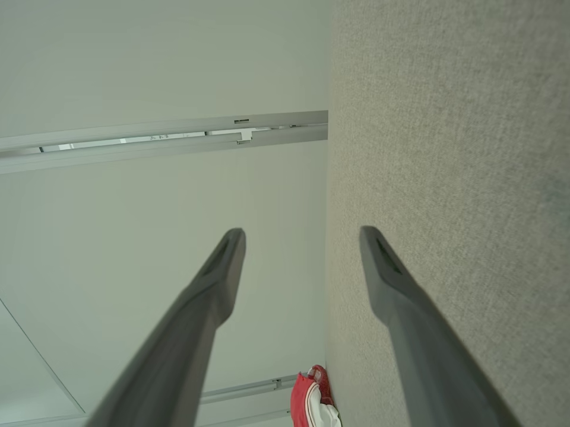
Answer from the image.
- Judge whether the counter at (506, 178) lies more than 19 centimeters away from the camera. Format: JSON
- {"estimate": false}
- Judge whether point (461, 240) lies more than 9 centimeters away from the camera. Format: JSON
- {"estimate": true}
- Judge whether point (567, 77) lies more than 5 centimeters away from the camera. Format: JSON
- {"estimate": true}
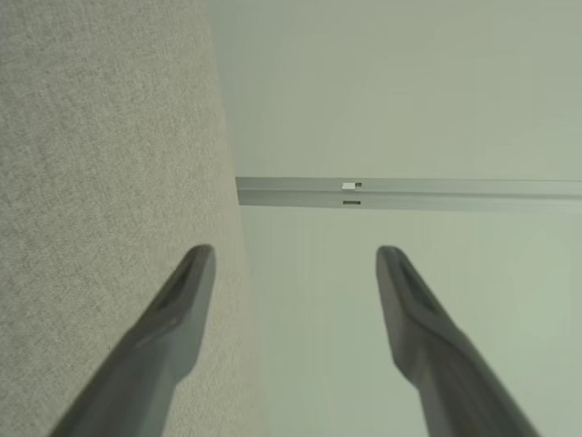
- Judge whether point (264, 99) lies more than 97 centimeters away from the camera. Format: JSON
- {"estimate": false}
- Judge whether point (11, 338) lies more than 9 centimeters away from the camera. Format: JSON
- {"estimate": true}
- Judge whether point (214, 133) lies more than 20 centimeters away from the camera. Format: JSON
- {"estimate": true}
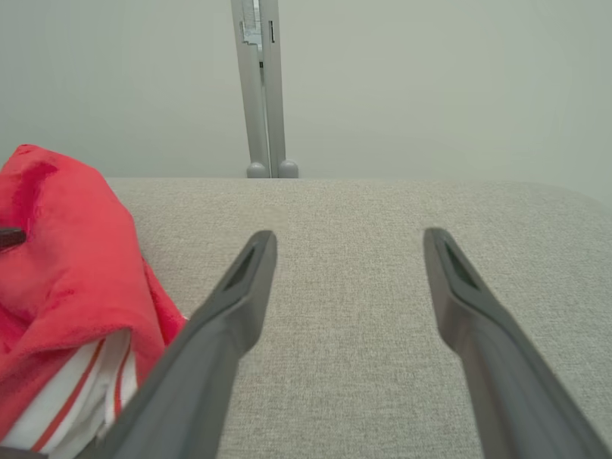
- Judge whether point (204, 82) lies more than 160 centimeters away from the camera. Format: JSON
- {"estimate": false}
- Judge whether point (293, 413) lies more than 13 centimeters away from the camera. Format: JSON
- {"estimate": true}
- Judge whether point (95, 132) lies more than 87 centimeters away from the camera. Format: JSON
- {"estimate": false}
